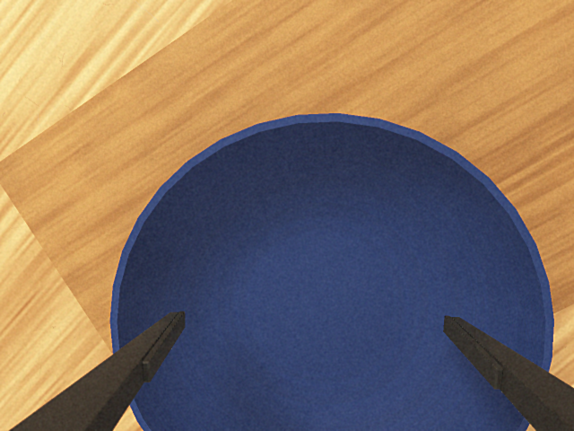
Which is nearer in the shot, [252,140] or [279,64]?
[252,140]

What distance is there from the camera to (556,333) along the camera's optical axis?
17.7 cm

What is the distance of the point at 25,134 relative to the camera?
0.184 meters

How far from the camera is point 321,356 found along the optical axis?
18.2 centimetres

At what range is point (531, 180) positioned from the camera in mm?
168

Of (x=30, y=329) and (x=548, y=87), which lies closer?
(x=548, y=87)

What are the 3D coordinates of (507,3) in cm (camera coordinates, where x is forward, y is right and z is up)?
(16.0, 9.6, 9.2)

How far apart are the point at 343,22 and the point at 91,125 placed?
12.9cm

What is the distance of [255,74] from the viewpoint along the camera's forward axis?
171 mm

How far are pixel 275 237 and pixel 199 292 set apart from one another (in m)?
0.045

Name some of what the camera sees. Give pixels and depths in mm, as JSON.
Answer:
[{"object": "bowl", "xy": [329, 284], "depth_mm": 177}]

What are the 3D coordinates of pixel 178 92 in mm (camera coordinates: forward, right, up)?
(175, -51, 58)

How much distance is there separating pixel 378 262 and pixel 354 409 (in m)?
0.073

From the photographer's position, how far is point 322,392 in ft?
0.602

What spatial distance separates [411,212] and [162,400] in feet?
0.449

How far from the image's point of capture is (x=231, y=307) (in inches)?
7.15

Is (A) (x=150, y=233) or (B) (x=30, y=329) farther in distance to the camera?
(B) (x=30, y=329)

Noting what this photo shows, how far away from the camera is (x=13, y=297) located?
0.643 feet
